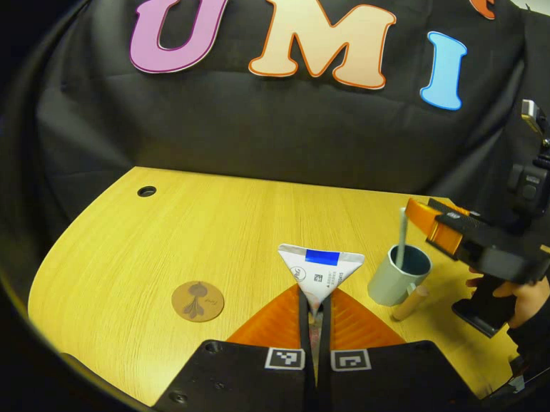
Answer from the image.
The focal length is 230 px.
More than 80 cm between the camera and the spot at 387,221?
No.

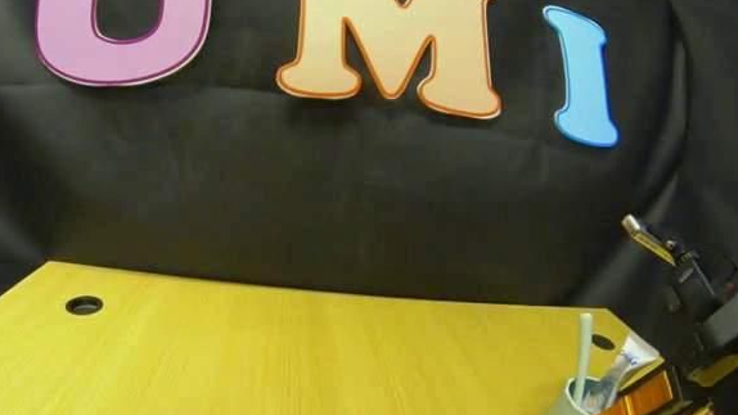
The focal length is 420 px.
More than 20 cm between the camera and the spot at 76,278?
Yes.

